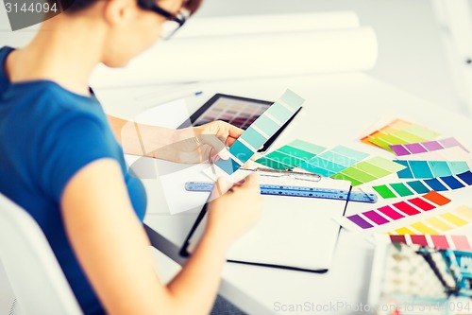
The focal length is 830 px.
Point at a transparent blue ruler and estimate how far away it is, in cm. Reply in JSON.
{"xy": [296, 191], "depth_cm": 126.7}
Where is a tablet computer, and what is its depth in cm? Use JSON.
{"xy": [233, 113], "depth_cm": 151.5}
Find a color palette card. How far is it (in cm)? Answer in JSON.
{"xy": [394, 213], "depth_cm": 123.8}
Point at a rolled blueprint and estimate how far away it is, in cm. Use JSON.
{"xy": [252, 52], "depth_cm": 170.0}
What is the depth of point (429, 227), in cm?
120.9
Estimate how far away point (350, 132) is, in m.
1.470
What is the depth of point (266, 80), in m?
1.690
